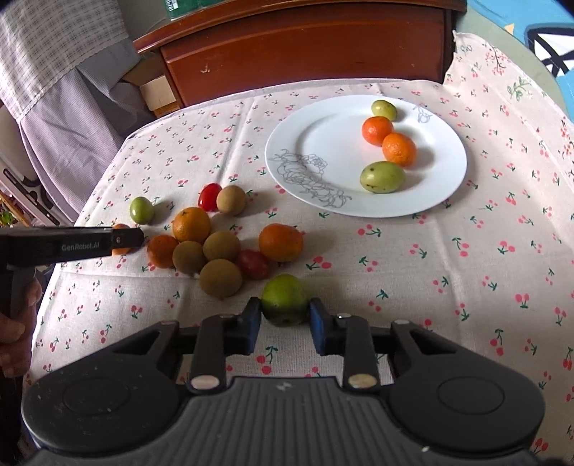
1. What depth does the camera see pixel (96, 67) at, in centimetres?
Looks like 38.3 cm.
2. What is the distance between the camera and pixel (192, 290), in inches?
Estimated at 7.8 in.
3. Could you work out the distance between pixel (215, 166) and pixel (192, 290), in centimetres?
The distance is about 15.4 cm.
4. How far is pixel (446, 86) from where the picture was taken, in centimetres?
Looks like 30.5 cm.
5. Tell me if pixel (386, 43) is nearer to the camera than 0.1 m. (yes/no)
No.
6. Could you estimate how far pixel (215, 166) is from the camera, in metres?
0.290 m.
